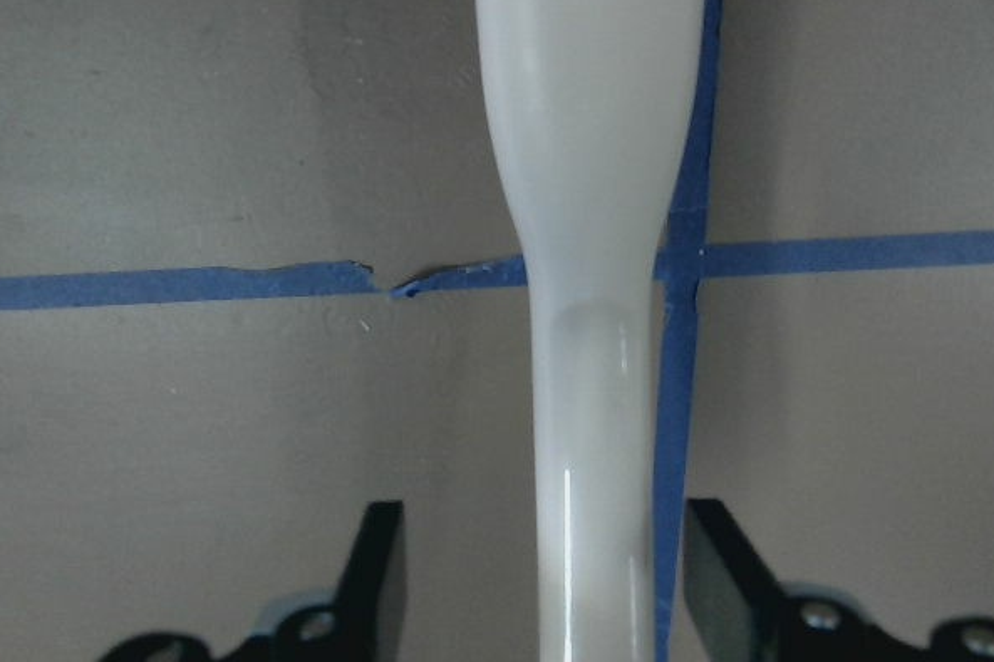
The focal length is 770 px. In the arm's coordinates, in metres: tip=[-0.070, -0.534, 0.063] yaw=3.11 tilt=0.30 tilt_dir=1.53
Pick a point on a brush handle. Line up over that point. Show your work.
Brush handle: at (592, 191)
Going straight down, the gripper lands at: (545, 546)
Error right in the picture ≈ 0.009 m
Error up in the picture ≈ 0.073 m
Picture right, in the arm's axes = (cos(yaw), sin(yaw)) = (cos(3.11), sin(3.11)) = (-1.000, 0.032)
Picture up, in the arm's axes = (-sin(yaw), cos(yaw)) = (-0.032, -1.000)
Move = error right · picture right + error up · picture up = 0.009 · (-1.000, 0.032) + 0.073 · (-0.032, -1.000) = (-0.011, -0.073) m
Goal = tip + move = (-0.070, -0.534) + (-0.011, -0.073) = (-0.081, -0.607) m
Length of the move = √((-0.011)² + (-0.073)²) = 0.074 m
Lined up before the move (within 0.02 m)? 0.074 ≥ 0.02, so no
